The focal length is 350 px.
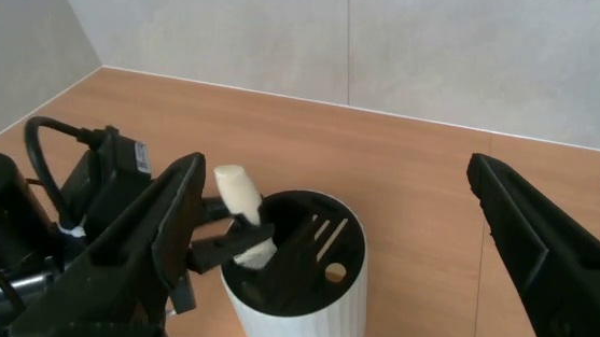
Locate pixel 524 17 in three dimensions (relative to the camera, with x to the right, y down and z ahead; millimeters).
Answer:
(348, -235, 531)

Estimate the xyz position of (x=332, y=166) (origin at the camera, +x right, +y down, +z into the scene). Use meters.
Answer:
(0.066, -0.004, 0.718)

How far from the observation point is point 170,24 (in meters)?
0.845

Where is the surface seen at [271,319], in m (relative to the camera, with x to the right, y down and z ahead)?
(-0.025, 0.138, 0.321)

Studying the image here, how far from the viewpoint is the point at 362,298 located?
367 mm

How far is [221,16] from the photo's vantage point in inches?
30.25

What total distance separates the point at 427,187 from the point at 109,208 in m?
0.533

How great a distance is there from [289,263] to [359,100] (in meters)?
0.510

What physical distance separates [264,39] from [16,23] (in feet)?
1.978

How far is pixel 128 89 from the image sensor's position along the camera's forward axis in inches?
38.38

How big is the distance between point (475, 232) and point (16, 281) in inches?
22.94

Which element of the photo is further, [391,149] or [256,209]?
[391,149]

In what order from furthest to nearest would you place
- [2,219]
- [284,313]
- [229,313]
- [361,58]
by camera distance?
[361,58] → [229,313] → [284,313] → [2,219]

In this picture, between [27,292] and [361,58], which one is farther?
[361,58]

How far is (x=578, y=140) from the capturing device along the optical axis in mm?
630

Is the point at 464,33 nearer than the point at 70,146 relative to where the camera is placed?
Yes

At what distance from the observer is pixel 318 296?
0.326 meters

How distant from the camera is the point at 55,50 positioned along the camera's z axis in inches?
36.78

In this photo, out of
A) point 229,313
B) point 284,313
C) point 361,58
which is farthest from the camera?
point 361,58

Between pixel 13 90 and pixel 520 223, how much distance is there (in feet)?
3.633

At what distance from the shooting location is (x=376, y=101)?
2.474ft

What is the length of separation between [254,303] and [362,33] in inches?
20.87

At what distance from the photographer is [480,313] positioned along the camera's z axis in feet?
1.550
